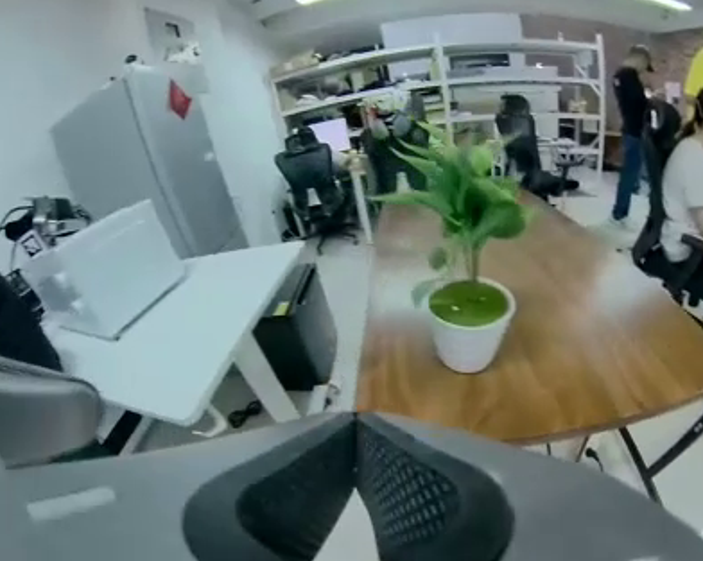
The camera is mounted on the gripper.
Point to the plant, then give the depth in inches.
[468, 300], 12.9 inches
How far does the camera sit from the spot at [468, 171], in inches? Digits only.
8.8
